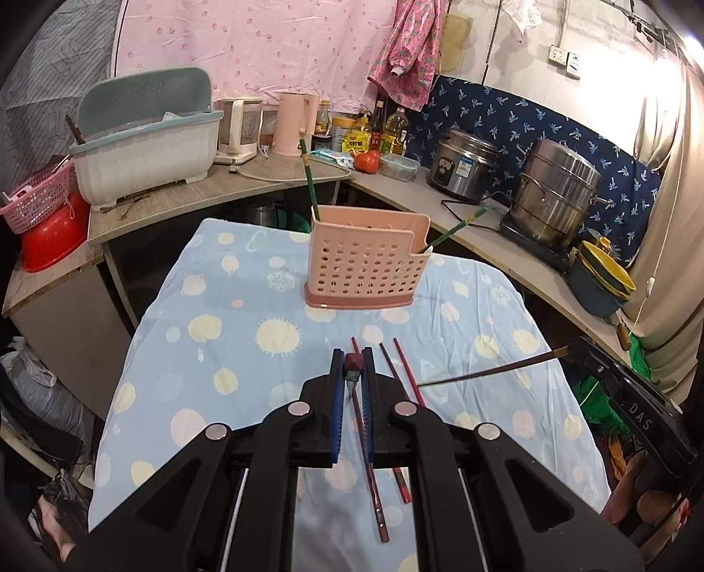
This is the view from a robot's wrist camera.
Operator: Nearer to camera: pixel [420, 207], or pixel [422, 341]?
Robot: Pixel [422, 341]
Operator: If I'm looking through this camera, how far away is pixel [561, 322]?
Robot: 25.4 inches
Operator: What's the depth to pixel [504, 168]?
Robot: 40.2 inches
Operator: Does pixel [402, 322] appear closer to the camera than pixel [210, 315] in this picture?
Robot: No
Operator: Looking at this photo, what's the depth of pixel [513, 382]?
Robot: 14.3 inches
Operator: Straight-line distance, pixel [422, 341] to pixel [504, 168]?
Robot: 41.7 inches
